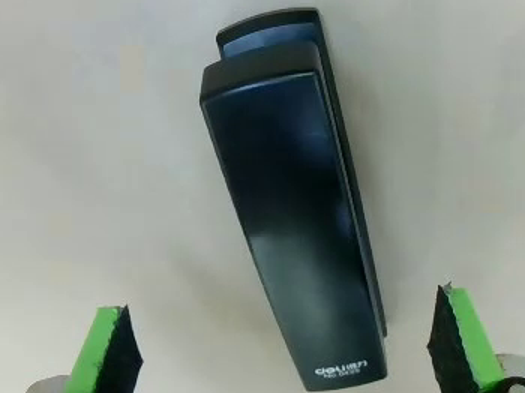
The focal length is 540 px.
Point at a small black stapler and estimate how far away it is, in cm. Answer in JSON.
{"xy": [287, 216], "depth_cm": 12.9}
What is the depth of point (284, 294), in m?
0.14
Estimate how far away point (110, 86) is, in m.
0.19
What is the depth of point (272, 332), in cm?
20.7
